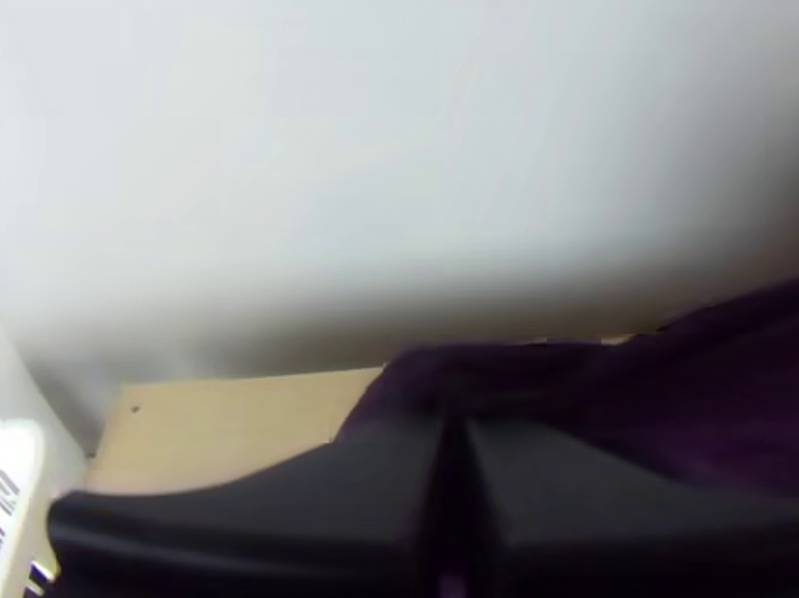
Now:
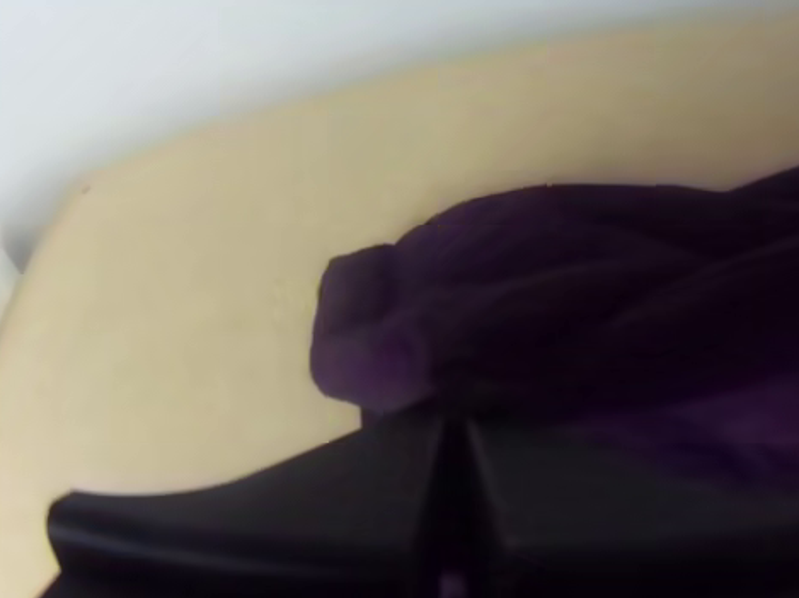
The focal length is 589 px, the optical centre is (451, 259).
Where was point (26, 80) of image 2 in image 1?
[63, 228]
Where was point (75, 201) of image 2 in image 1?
[129, 424]
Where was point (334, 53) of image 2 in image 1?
[373, 268]
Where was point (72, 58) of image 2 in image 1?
[112, 221]
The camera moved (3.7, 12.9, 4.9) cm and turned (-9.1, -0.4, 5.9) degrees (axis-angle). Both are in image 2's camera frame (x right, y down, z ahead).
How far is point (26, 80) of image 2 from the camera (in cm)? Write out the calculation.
Match in image 1: (63, 228)
Lens distortion: too large to triangulate
Depth by eye ~ 54.0 cm
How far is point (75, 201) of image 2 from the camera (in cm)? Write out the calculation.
Match in image 1: (129, 424)
Lens distortion: too large to triangulate
Depth by eye ~ 35.9 cm
